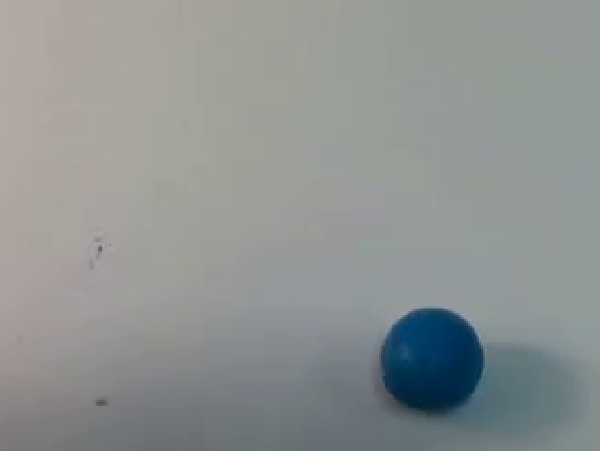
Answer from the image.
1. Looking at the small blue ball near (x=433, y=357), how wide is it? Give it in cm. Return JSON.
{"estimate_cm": 4.0}
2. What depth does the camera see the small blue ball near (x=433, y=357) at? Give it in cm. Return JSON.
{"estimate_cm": 43.7}
